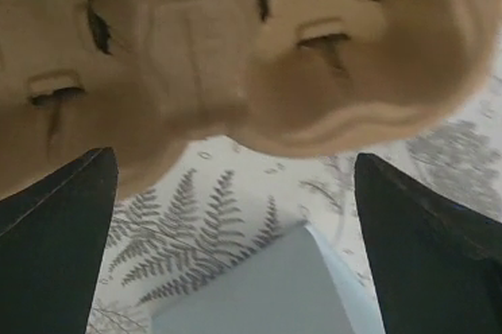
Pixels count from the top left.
Estimate the distance from the fingertips to the brown pulp cup carrier. A rough figure will do. About 4 inches
